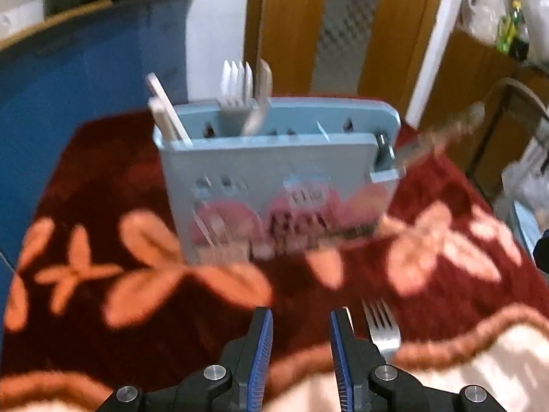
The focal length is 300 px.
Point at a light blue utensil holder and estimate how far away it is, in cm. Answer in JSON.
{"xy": [316, 179], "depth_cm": 20.1}
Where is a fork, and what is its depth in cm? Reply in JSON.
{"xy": [382, 325], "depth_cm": 21.2}
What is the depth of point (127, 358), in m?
0.170
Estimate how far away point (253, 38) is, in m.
1.120
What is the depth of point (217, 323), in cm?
20.1
